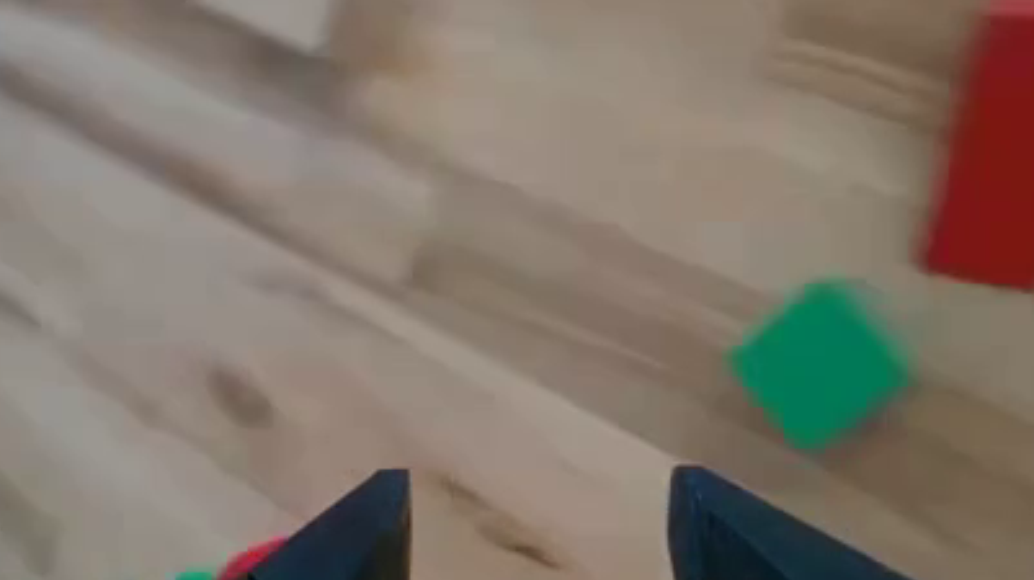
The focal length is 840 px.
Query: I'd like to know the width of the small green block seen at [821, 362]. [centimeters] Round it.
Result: Roughly 3 cm.
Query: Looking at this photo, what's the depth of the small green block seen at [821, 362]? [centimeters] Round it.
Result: Looks like 20 cm.
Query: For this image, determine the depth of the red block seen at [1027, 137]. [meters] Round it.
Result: It's about 0.18 m away.
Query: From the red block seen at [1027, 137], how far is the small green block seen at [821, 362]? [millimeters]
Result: It's about 65 mm.
